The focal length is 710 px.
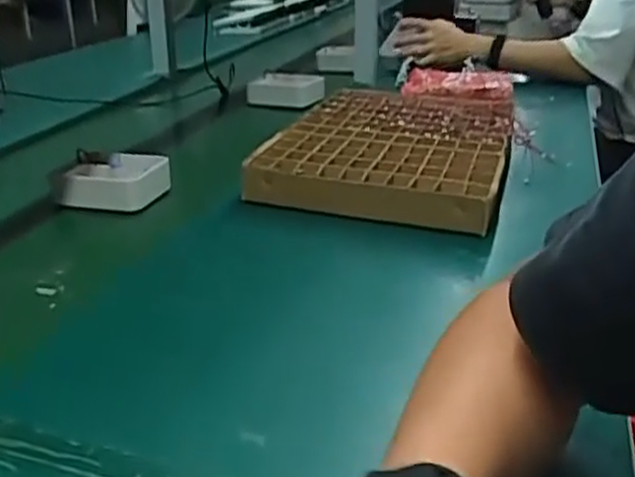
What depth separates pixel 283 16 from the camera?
218.5 cm

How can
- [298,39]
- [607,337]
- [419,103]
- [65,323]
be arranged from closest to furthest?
[607,337] < [65,323] < [419,103] < [298,39]

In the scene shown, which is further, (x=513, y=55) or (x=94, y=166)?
(x=513, y=55)

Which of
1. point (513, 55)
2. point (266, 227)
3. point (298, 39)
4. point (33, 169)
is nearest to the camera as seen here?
point (266, 227)

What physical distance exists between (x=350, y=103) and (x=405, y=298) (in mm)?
477

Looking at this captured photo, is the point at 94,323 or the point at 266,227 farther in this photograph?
the point at 266,227

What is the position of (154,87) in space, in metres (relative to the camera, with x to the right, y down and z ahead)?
(-0.349, -0.323, 1.519)

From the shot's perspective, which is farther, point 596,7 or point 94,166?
point 596,7

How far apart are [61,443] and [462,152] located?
1.966ft

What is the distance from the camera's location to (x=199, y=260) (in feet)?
2.310

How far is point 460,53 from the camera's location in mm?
1506

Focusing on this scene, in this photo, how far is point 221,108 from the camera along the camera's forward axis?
54.32 inches

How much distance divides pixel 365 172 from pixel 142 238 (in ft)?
0.839

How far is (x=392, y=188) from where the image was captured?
2.517 ft

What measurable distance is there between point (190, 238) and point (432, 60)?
879mm

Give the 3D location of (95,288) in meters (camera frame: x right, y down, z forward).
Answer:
(-0.213, 0.048, 0.681)

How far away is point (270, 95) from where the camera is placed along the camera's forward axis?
1.273 meters

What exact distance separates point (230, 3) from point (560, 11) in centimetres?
113.0

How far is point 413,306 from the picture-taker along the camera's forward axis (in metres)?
0.701

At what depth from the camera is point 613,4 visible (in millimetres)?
1304

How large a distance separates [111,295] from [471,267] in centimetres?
35.6

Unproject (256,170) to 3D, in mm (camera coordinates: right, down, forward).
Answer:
(-69, -77, 810)

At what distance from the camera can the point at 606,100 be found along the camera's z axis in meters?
1.519
